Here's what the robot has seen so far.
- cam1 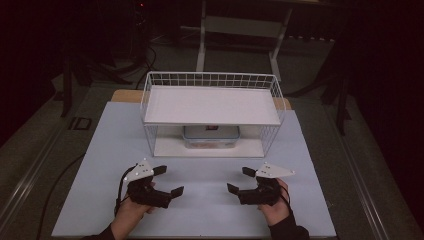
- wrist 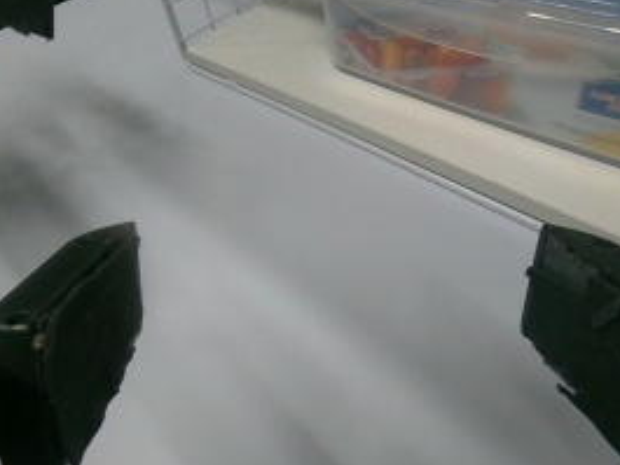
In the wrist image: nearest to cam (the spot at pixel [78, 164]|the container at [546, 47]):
the container at [546, 47]
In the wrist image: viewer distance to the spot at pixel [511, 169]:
22.4 cm
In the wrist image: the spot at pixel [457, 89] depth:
24.4 cm
